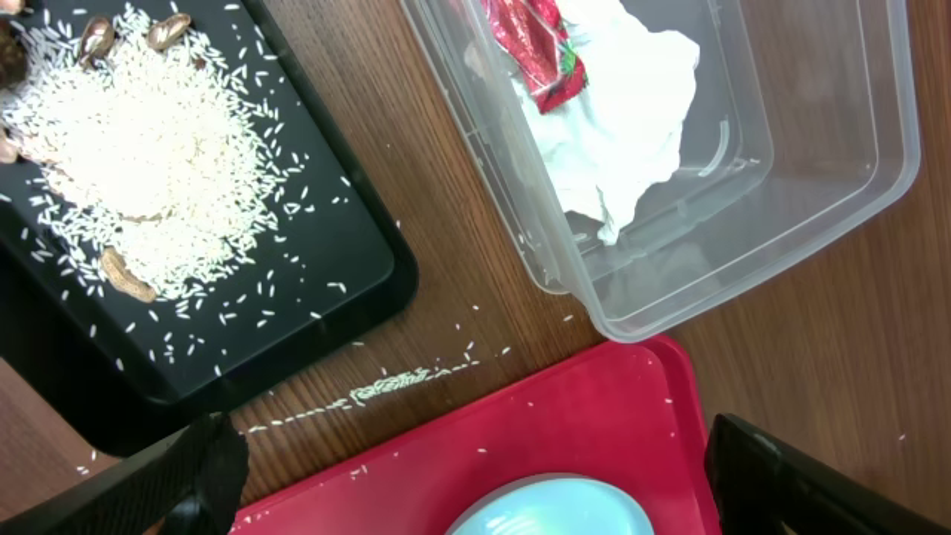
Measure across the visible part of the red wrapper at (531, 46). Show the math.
Physical size ≈ 2.8 cm
Endpoints: (513, 56), (565, 30)
Size in pixels = √((565 - 513)² + (56 - 30)²) = 58 px
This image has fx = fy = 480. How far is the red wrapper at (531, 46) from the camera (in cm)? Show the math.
Distance from the camera = focal length × physical size / size in pixels = 480 × 2.8 / 58 = 23.2 cm
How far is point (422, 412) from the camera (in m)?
0.322
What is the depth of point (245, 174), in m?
0.264
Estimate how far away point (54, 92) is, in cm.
23.6
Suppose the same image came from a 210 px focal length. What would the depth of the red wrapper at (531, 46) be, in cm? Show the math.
Distance from the camera = focal length × physical size / size in pixels = 210 × 2.8 / 58 = 10.1 cm
